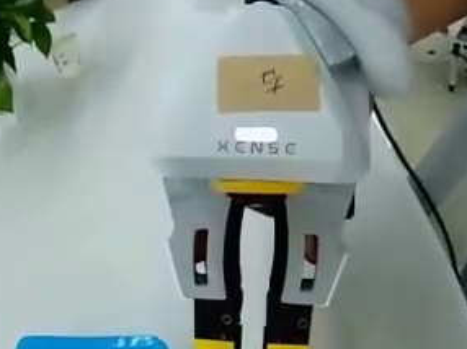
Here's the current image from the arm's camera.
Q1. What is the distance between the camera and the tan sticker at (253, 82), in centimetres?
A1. 8.0 centimetres

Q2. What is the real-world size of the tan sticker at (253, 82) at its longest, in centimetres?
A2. 2.4 centimetres

